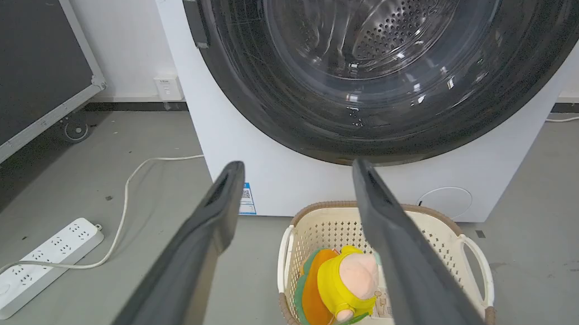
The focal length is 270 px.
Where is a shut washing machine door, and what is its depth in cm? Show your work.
Pixel: (509, 98)
Opposite edges: (205, 62), (563, 62)
Size in the image = 563 − 205 = 358 px
Real size ≈ 47.1 cm
Distance from the camera = focal length × real size ÷ size in the image = 270 × 47.1 ÷ 358 = 35.5 cm
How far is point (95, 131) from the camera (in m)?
1.068
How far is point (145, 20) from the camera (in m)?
0.917
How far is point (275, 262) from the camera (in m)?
0.583
